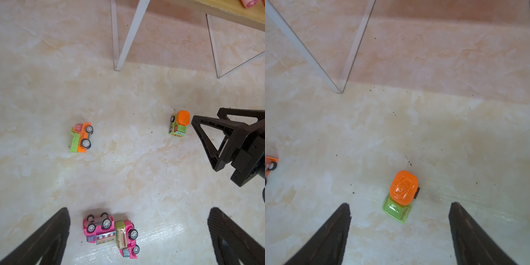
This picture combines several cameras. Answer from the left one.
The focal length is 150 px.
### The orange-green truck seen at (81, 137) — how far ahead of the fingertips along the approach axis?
Roughly 5.8 in ahead of the tips.

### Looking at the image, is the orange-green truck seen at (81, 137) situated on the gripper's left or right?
I'm going with left.

